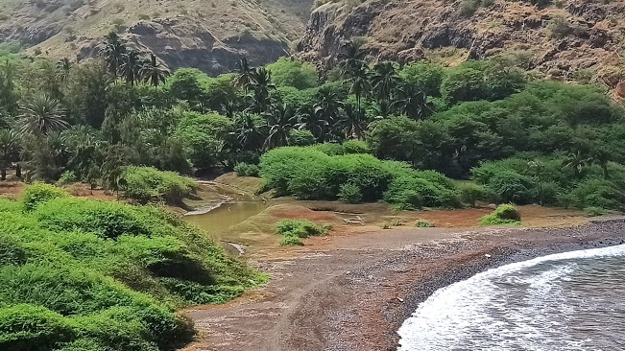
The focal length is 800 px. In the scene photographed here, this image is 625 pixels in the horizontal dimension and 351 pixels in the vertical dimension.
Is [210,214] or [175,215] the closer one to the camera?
[175,215]

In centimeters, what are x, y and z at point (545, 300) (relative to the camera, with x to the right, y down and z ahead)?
(1278, 686, 4259)

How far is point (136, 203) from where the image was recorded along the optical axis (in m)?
63.6

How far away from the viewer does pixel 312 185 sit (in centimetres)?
7445

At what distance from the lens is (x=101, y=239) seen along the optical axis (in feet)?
137

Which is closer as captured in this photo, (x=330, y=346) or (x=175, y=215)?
(x=330, y=346)

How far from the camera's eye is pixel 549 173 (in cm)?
7644

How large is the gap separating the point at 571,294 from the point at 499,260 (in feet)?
28.2

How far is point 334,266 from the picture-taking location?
4761cm

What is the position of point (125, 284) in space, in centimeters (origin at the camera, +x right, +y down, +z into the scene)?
(-850, 504, 3722)

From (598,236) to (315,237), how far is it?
22.1 meters

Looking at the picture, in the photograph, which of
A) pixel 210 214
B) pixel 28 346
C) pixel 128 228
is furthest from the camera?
pixel 210 214

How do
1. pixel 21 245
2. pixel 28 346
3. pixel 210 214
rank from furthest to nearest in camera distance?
pixel 210 214 → pixel 21 245 → pixel 28 346

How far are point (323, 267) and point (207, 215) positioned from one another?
2263cm

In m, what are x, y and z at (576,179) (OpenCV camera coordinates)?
(25.79, 0.47, 76.16)

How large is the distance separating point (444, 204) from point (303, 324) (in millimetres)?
39513

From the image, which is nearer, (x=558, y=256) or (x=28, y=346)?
(x=28, y=346)

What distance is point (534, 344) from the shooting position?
35232 mm

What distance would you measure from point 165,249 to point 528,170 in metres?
46.5

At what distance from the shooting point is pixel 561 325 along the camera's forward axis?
1501 inches

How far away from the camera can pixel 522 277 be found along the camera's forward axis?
47.9 meters

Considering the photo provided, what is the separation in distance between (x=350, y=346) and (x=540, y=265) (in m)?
22.0

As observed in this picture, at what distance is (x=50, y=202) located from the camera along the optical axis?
152 feet
